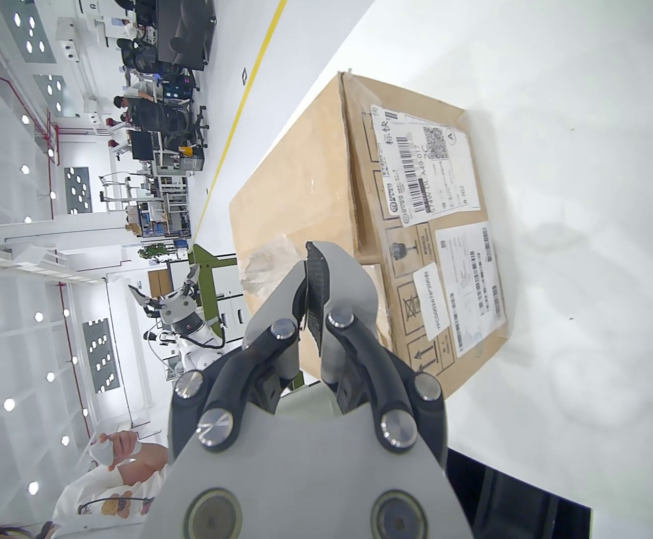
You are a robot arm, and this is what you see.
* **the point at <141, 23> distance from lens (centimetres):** 269.7
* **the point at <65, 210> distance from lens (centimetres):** 514.5
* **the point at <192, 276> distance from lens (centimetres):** 53.6
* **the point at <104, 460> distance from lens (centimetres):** 54.1
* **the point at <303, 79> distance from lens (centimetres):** 146.7
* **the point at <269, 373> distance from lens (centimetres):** 7.8
